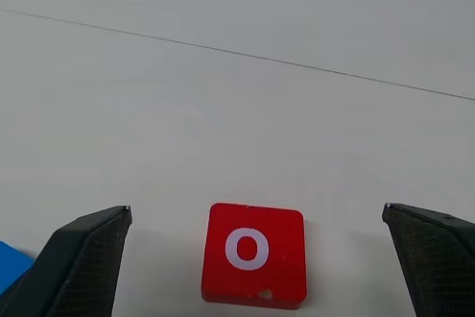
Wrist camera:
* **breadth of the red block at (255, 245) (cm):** 3.0
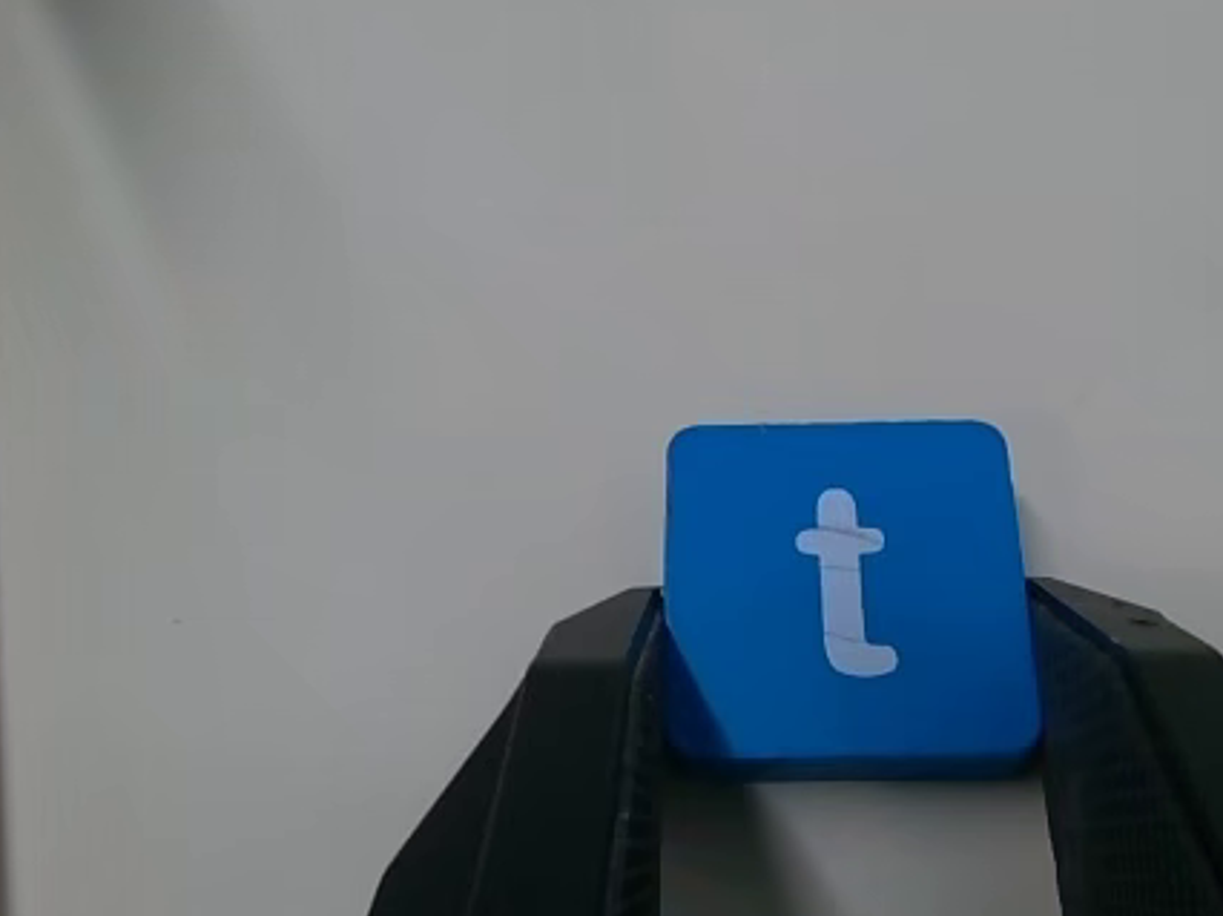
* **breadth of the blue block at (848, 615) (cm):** 3.0
